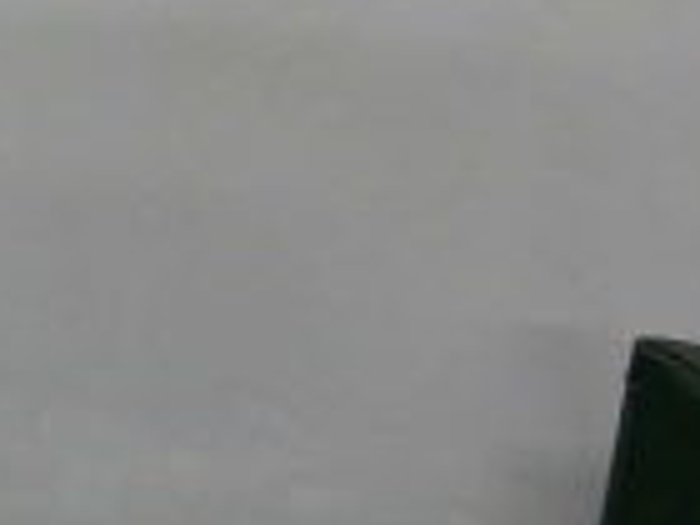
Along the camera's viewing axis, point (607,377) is 13 cm out.
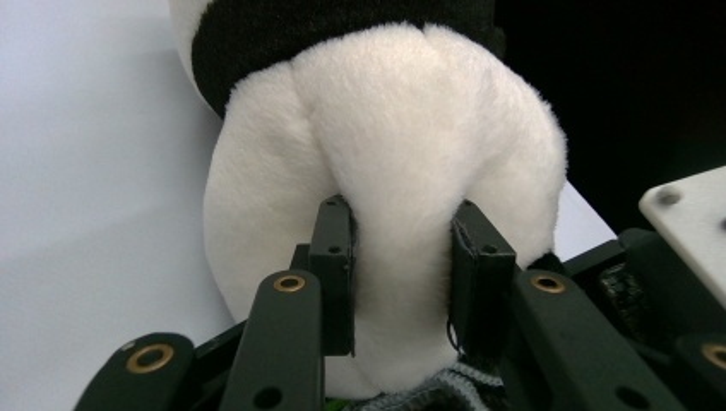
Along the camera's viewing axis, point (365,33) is 11 cm out.
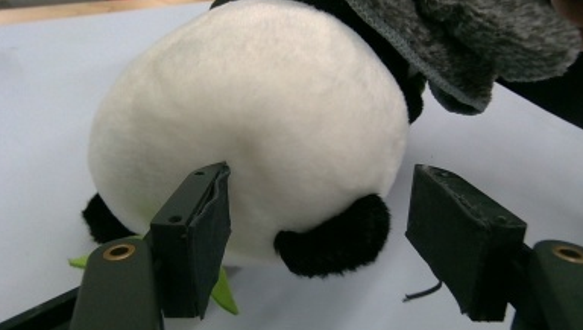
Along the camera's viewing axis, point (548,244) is 7 cm out.
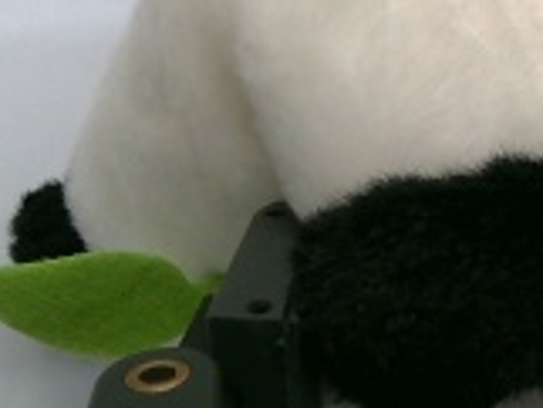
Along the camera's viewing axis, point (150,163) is 13 cm out.
